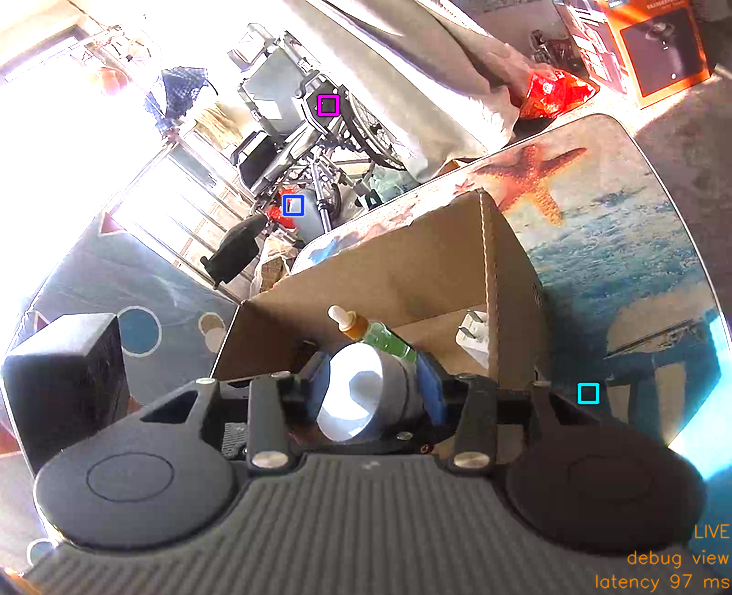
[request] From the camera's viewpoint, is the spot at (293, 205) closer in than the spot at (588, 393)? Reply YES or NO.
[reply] NO
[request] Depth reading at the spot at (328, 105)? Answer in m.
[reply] 1.35 metres
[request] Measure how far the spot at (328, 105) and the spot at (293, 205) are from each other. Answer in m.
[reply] 0.52 metres
